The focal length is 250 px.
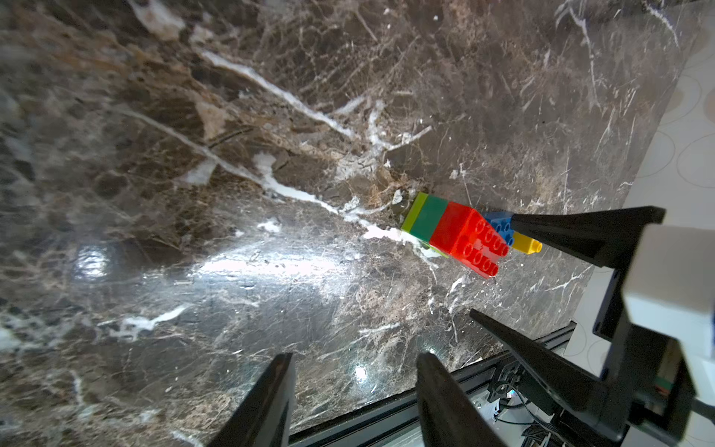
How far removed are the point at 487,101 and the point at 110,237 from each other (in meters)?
0.260

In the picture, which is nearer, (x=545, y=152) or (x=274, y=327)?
(x=274, y=327)

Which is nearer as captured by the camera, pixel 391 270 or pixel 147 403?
pixel 147 403

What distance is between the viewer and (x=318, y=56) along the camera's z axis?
12.9 centimetres

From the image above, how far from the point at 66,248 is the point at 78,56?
0.067m

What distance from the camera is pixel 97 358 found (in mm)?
116

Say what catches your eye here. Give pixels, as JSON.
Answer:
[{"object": "yellow brick", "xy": [525, 244]}]

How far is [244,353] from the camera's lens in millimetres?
156

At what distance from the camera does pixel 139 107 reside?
99 millimetres

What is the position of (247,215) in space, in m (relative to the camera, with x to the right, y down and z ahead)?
(-0.057, -0.004, 0.133)

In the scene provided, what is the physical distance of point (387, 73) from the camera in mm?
153

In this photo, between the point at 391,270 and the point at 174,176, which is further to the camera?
the point at 391,270

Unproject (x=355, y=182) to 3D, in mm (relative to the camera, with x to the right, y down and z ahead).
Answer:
(1, -25, 163)

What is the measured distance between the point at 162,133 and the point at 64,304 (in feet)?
0.257

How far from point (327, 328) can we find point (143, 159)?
0.475 ft

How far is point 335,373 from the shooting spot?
0.206m

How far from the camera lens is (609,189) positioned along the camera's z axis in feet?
1.521

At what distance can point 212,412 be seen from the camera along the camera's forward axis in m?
0.156
